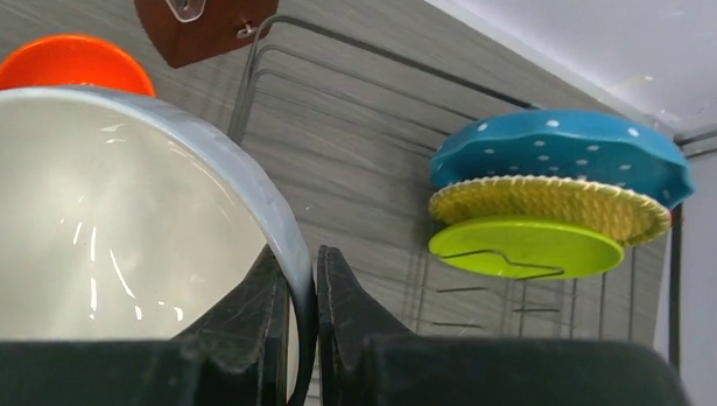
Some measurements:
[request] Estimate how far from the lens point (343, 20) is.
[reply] 50.5 centimeters
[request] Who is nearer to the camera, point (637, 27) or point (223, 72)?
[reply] point (223, 72)
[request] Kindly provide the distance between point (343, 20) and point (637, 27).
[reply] 30.7 centimeters
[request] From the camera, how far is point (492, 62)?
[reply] 57.0 centimeters
